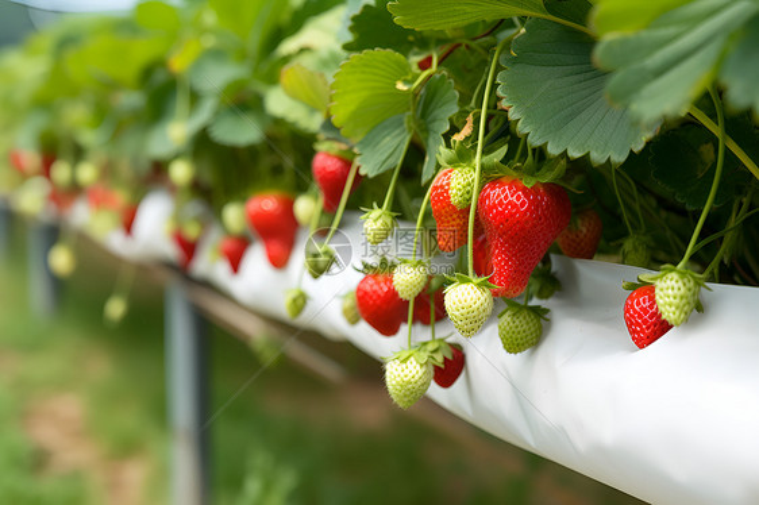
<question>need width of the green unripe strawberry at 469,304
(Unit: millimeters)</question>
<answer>18</answer>
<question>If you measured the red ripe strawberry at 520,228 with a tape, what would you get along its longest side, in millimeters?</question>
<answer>48</answer>
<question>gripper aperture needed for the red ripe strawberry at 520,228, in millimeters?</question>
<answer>32</answer>
